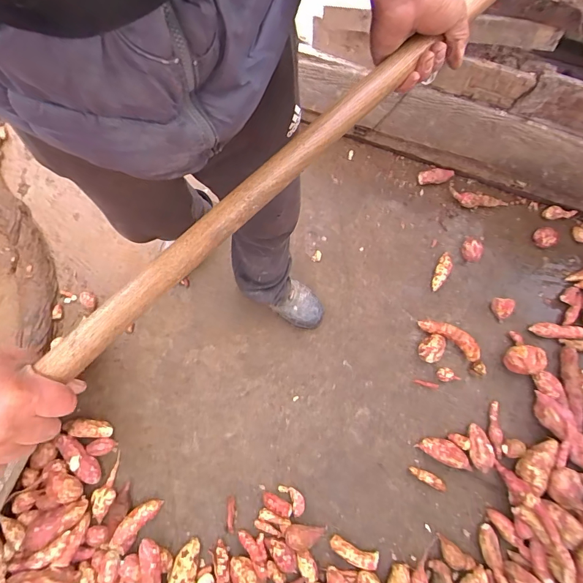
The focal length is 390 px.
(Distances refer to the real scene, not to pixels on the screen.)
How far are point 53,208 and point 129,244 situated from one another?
0.954 feet

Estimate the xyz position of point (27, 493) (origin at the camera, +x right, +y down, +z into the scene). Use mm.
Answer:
(-731, 558, 1068)

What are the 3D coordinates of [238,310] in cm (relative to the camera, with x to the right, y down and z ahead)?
(-17.1, 6.0, 124.4)

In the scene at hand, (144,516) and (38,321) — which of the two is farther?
(38,321)

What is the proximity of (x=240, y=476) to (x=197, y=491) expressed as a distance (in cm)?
13.2

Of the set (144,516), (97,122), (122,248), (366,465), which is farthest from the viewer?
(122,248)

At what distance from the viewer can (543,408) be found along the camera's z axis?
1.118 meters

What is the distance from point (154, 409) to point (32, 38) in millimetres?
1090

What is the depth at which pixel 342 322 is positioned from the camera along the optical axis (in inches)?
48.94

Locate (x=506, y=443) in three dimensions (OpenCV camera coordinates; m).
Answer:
(0.642, 0.452, 1.153)

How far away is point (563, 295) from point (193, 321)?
1.204 metres

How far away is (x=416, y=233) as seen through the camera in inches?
50.15

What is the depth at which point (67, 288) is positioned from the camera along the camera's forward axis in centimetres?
125.3

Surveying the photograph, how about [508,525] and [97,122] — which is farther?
[508,525]

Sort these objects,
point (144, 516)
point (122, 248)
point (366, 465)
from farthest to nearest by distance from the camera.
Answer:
point (122, 248), point (366, 465), point (144, 516)

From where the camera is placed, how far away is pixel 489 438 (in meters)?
1.131

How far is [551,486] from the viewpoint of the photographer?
1.098 meters

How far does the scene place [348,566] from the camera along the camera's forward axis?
3.611ft

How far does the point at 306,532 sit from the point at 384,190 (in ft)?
3.584

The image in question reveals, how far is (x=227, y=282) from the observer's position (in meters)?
1.269

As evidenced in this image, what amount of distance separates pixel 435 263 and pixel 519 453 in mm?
603

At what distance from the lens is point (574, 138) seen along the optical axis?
1.099 m

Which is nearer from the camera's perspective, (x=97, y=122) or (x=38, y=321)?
(x=97, y=122)
